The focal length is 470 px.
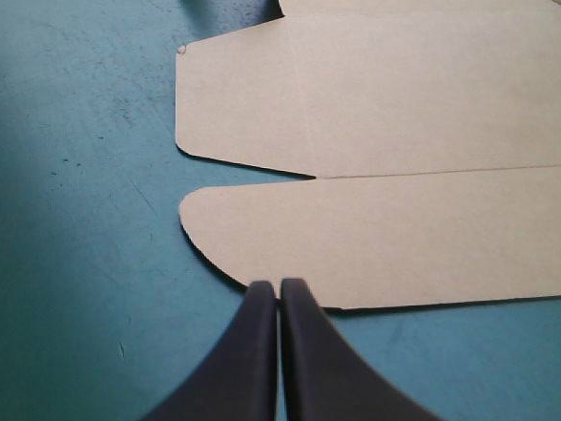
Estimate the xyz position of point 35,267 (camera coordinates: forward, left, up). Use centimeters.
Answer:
(27.3, 14.0, -3.3)

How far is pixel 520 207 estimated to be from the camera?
323mm

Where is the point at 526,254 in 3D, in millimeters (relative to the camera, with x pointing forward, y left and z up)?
(299, -152, -27)

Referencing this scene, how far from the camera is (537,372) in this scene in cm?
25.3

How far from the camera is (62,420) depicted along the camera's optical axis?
224 millimetres

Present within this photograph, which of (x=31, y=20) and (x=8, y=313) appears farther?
(x=31, y=20)

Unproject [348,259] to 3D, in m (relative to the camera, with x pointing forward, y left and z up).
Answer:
(0.289, -0.041, -0.030)

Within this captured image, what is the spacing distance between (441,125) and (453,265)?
0.130 metres

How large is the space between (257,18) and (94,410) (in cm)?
36.7

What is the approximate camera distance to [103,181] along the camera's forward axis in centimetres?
31.5

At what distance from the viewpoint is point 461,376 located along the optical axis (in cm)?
25.0

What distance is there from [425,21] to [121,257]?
364 mm

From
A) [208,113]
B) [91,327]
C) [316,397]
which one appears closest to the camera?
[316,397]

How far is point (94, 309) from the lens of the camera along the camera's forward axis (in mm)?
259

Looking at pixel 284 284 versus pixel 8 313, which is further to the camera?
pixel 8 313

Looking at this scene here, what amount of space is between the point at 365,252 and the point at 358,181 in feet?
0.191

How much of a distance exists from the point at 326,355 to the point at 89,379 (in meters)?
0.194

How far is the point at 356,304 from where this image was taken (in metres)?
0.270

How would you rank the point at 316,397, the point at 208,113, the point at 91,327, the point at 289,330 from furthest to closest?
the point at 208,113, the point at 91,327, the point at 289,330, the point at 316,397

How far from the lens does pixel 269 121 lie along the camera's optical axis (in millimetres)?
362

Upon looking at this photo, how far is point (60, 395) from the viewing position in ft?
0.759

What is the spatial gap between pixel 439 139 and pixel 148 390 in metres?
0.264

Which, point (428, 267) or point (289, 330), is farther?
point (428, 267)
